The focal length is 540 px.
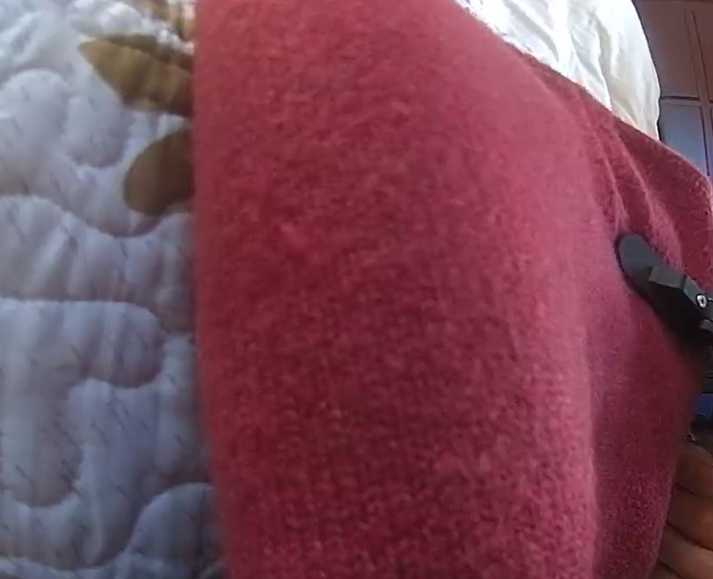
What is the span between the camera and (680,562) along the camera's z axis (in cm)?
20.9

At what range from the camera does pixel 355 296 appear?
2.96 inches

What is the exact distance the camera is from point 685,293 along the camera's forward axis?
0.173 meters

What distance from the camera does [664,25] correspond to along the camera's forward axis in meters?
1.022

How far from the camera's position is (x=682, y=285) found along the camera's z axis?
0.571 ft

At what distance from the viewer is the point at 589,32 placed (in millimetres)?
754

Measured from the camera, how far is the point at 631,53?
803 mm

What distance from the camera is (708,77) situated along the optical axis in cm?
94.3

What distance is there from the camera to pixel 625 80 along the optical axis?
0.791 m
